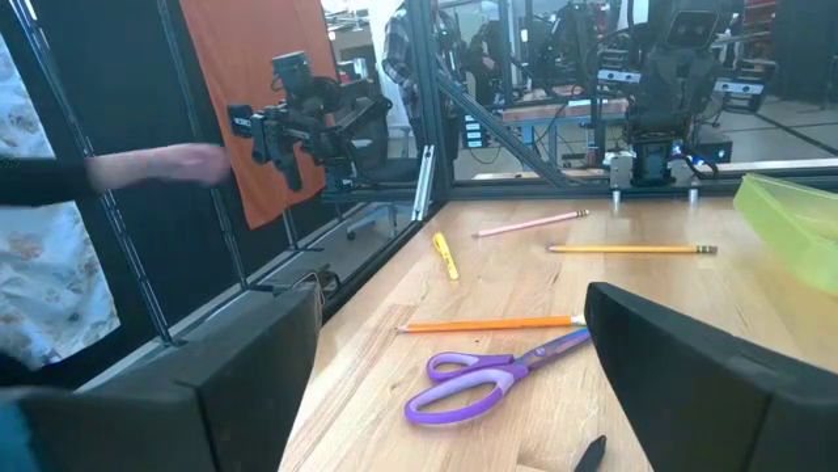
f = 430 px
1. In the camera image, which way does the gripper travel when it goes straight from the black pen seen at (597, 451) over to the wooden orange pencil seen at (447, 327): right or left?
left
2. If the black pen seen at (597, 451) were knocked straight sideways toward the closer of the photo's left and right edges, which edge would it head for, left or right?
right
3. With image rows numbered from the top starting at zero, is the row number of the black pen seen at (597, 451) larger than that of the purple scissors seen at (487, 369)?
yes
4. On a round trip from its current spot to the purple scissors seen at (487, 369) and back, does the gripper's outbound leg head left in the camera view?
no
